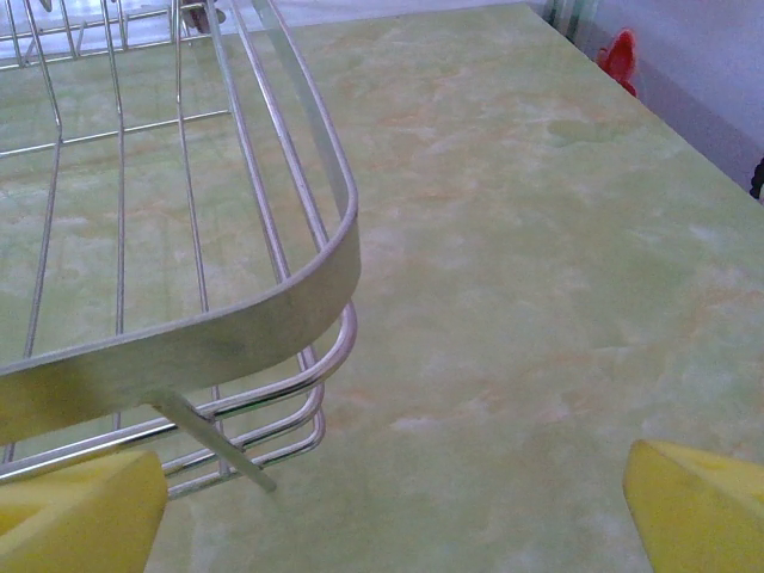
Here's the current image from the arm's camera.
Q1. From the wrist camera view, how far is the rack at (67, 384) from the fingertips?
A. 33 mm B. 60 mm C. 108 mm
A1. B

